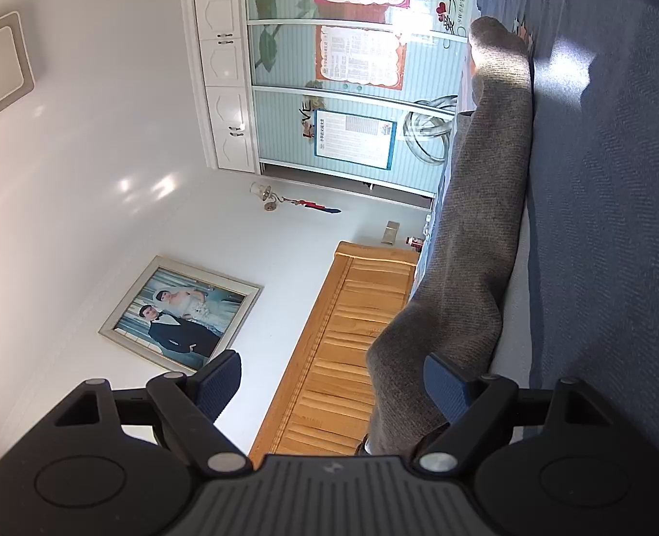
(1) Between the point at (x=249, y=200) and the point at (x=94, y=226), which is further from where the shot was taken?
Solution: the point at (x=249, y=200)
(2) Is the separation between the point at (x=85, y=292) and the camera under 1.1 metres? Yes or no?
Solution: no
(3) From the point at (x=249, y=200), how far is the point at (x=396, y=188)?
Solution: 1.24 metres
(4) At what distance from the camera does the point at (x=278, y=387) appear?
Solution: 1.75 metres
